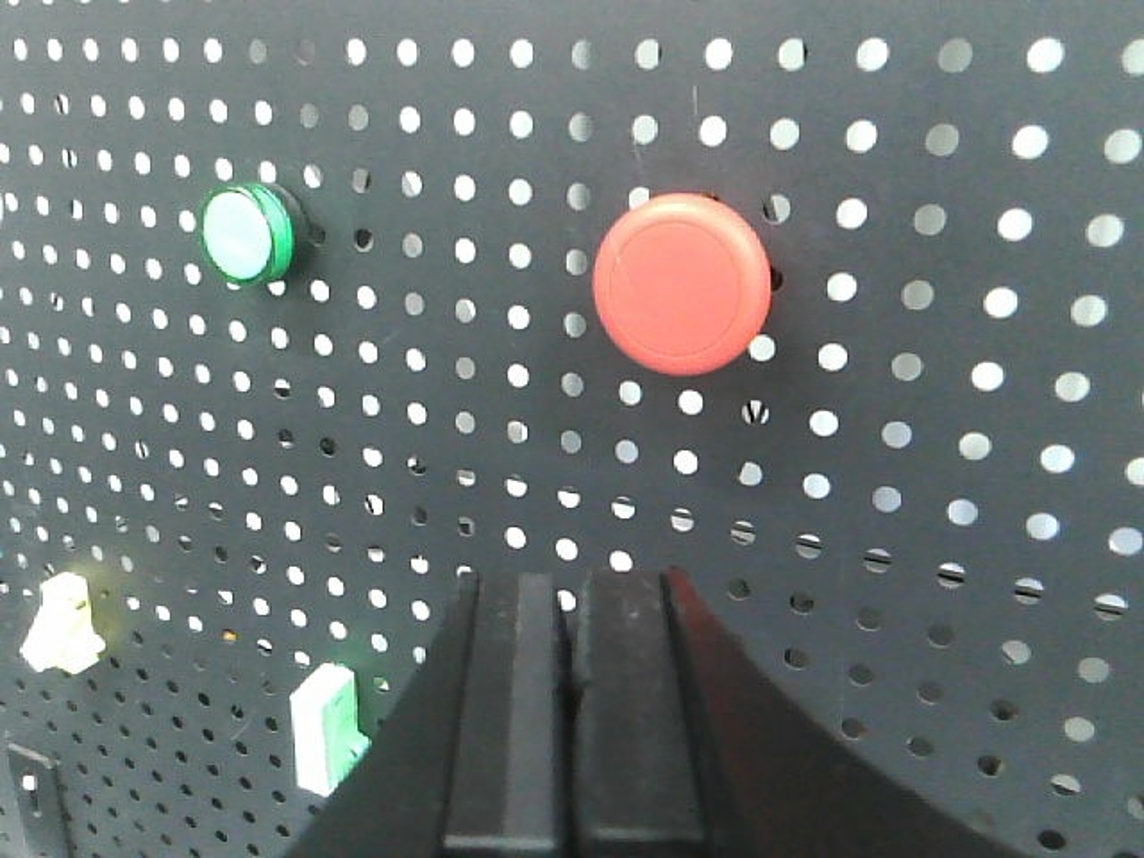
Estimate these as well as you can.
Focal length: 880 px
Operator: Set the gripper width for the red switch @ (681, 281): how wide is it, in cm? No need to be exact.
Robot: around 4 cm
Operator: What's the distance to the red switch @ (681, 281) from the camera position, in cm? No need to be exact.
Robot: around 19 cm
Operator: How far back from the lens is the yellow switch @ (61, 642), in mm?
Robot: around 337 mm
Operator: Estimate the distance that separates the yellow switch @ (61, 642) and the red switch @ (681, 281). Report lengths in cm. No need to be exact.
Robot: around 28 cm
